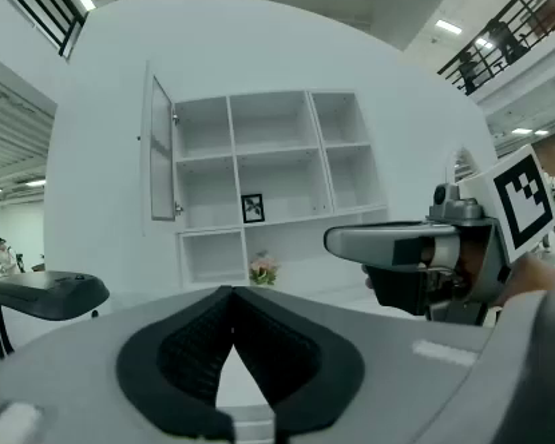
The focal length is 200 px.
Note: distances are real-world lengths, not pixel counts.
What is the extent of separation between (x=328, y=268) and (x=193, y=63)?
5.127ft

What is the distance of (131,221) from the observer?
37.56 inches

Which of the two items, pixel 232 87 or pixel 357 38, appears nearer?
pixel 232 87

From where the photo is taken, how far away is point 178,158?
2.656 ft

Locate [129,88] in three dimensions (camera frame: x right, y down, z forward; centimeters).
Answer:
(-97.6, -90.1, 93.8)

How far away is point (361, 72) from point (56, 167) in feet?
7.651

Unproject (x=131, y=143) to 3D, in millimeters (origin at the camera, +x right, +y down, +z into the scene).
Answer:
(-870, -464, 950)

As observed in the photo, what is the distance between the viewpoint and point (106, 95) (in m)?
0.904

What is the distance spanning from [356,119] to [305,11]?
123.9 cm

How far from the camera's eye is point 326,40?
1214mm

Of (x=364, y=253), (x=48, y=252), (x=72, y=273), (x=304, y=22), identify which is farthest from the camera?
(x=304, y=22)

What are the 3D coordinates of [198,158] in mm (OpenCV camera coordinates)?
(-333, -272, 788)

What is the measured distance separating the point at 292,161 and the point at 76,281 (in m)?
1.167

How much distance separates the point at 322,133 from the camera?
3.715 ft

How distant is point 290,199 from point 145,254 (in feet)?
2.853

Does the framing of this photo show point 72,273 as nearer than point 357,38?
Yes

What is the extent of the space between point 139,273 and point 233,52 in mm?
1569

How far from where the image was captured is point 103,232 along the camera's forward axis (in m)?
0.919

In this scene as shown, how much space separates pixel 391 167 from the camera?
1.257 m

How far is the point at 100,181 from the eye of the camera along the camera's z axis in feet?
2.992

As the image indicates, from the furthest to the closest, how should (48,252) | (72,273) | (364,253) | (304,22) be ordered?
1. (304,22)
2. (48,252)
3. (72,273)
4. (364,253)

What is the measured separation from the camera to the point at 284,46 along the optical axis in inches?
45.20

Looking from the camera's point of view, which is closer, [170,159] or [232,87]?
[170,159]
